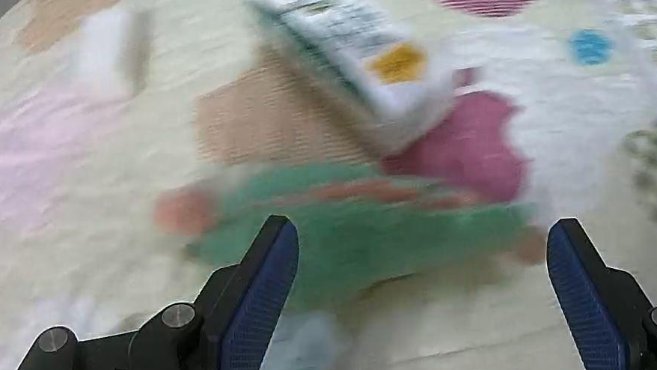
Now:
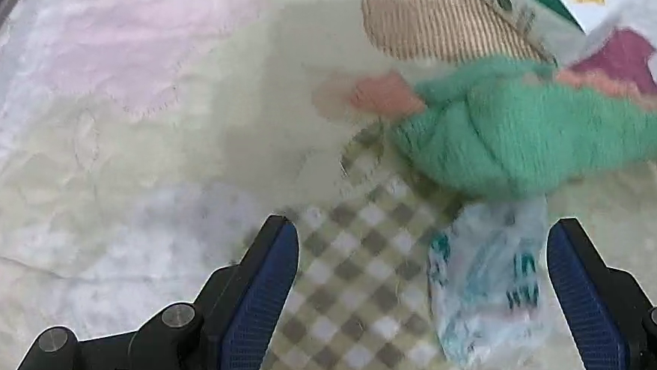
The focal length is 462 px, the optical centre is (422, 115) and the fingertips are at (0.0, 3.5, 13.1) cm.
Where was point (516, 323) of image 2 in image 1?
out of view
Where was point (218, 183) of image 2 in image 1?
[81, 293]
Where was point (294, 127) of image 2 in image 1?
[134, 242]
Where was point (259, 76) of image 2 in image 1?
[110, 194]
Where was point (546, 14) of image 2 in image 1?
[350, 104]
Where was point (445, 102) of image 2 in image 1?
[234, 219]
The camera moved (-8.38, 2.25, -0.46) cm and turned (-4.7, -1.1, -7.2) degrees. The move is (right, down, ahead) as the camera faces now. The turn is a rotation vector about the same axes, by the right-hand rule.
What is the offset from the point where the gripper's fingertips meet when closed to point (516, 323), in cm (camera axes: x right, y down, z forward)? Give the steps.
In image 1: out of view, so can't triangulate
Depth by eye ≈ 13.9 cm
Right of the camera ≈ 3.1 cm
Down from the camera ≈ 6.9 cm
From the fingertips = (right, down, depth) - fingertips = (3.1, 6.9, 13.9) - (0.0, 3.5, 13.1) = (3.1, 3.4, 0.8) cm
Between the fingers? no
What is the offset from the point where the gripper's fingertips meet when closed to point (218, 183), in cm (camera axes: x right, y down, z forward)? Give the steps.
In image 1: (81, 293)
Lens distortion: too large to triangulate
Depth by eye ≈ 17.9 cm
Right of the camera ≈ -8.6 cm
Down from the camera ≈ 2.8 cm
From the fingertips = (right, down, depth) - fingertips = (-8.6, 2.8, 17.9) - (0.0, 3.5, 13.1) = (-8.6, -0.7, 4.8) cm
Between the fingers? no
